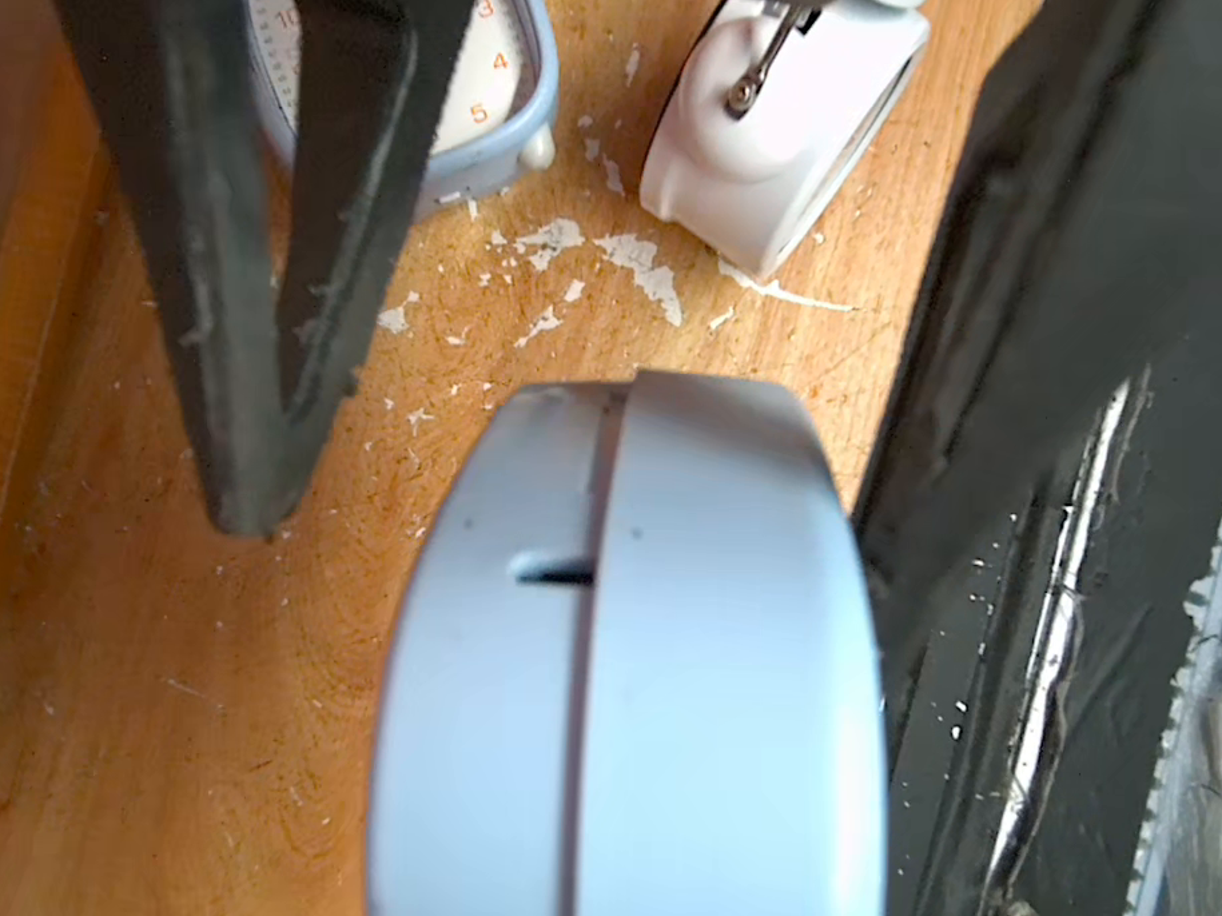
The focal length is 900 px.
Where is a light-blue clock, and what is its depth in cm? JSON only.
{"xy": [627, 831], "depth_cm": 6.7}
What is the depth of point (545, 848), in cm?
6.9
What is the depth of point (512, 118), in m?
0.265
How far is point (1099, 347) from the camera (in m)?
0.068
